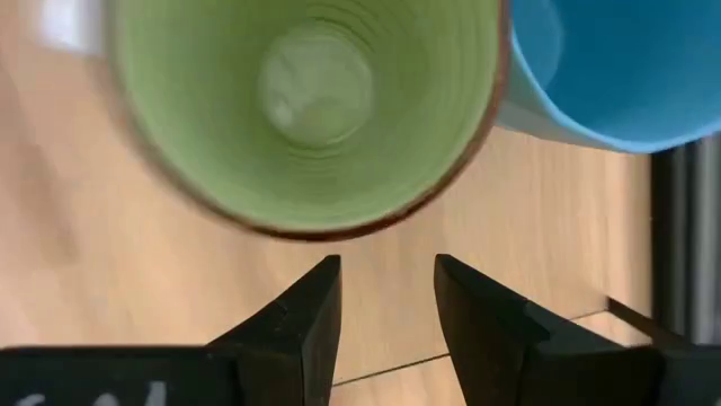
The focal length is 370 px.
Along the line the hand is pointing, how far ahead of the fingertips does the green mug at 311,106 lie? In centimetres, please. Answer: 8.9 centimetres
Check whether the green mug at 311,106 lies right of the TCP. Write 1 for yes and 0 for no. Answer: 0
